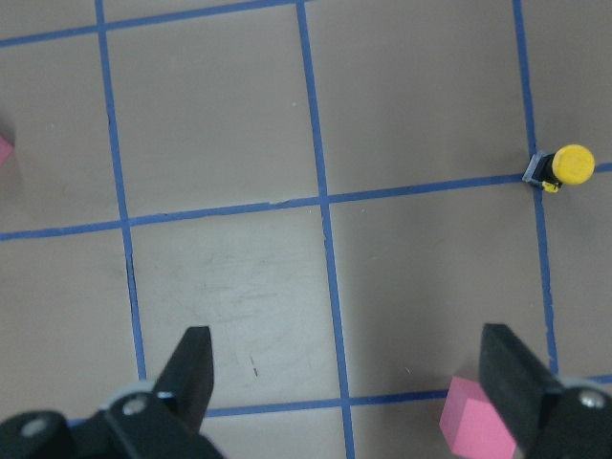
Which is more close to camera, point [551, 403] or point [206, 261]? Point [551, 403].
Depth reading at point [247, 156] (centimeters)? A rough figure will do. 52 centimetres.
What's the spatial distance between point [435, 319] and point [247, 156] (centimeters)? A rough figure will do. 29 centimetres.
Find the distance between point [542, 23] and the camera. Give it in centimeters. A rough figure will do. 49 centimetres.
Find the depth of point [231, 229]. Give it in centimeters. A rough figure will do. 52 centimetres.
